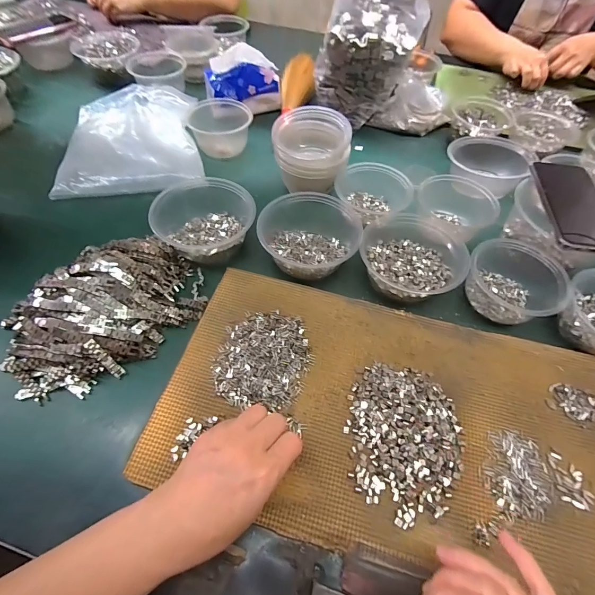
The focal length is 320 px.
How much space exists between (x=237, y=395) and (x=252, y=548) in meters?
0.134

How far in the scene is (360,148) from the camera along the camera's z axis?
0.633 meters

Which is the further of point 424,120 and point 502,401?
point 424,120

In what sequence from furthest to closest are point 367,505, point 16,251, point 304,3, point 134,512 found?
point 304,3 > point 16,251 > point 367,505 > point 134,512

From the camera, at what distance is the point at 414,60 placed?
0.787m

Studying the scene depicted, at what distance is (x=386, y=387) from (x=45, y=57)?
0.974 m

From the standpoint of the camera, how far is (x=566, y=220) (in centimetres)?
43.6

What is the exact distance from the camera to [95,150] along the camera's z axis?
543mm

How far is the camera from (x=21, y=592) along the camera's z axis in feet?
0.704

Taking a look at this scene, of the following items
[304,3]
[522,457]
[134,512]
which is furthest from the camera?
[304,3]

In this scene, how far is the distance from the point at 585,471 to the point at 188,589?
0.385m

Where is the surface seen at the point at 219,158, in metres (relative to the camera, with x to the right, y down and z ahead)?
(-0.142, -0.254, 0.593)

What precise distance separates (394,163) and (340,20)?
0.250 metres

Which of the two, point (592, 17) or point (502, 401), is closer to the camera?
point (502, 401)

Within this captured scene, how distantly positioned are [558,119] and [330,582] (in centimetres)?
88.3

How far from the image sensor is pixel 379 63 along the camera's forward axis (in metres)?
0.568

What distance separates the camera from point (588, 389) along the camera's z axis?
1.212 feet

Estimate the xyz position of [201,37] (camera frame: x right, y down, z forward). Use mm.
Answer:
(-214, -577, 723)

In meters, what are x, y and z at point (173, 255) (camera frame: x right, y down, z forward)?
(-0.172, -0.058, 0.452)

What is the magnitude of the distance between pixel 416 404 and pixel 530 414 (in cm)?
13.0

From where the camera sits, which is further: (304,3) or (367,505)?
(304,3)

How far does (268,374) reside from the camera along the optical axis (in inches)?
14.03

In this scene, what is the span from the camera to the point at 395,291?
1.347 ft
